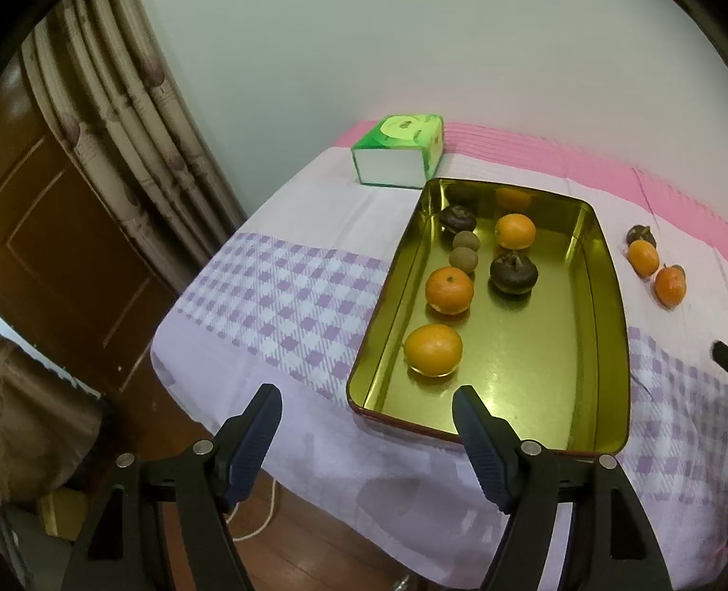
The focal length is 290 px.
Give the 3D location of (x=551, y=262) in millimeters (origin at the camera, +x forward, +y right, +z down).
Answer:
(236, 179, -34)

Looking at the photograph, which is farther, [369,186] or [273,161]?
[273,161]

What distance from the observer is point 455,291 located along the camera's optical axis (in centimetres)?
20.9

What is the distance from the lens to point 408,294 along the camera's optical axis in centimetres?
24.1

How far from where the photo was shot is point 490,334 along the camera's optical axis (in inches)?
8.22

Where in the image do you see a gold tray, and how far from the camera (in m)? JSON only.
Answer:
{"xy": [610, 322], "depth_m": 0.159}

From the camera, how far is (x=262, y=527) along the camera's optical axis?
539 millimetres

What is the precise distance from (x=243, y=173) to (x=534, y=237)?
978 millimetres

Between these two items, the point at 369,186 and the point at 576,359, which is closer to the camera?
the point at 576,359

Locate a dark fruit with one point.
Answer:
(640, 236)

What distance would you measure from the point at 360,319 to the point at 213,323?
15.7 cm

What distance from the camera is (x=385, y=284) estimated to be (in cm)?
19.9

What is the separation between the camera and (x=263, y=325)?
0.256 metres

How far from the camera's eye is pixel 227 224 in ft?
3.536

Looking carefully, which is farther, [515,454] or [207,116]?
[207,116]

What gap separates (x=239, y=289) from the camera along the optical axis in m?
0.295

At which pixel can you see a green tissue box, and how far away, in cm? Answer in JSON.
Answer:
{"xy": [397, 152], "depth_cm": 31.9}

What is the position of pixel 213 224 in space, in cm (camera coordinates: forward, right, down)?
(100.5, -58.3, -28.4)

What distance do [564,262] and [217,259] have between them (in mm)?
402

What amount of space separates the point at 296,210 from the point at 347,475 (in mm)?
322
